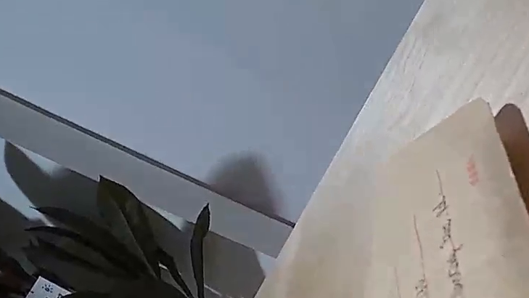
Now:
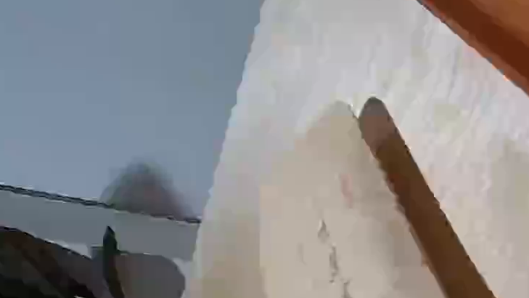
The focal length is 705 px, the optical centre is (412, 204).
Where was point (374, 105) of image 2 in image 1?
[510, 109]
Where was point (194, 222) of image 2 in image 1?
[288, 220]
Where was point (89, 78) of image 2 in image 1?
[223, 65]
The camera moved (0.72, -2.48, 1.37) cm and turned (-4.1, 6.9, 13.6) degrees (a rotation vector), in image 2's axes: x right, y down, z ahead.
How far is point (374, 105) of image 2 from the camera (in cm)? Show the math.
Same point in image 1: (510, 109)
Lens distortion: small
Without the rotation = (510, 109) rotated by (4.1, -6.9, -13.6) degrees = (395, 48)
Disparity in y = 48 - 105 = -57 px
Pixels from centre = 48 - 204 = -156 px
Depth = (focal length * move down - pixels from centre * move ahead) / disparity = (705 * (-2.48) - (-156) * 1.37) / (-57) = (-1748.4 - (-213.72)) / (-57) = -1534.68 / (-57) = 26.9 cm
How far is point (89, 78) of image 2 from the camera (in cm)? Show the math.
Same point in image 1: (223, 65)
Lens distortion: too large to triangulate
Depth by eye ≈ 151.9 cm
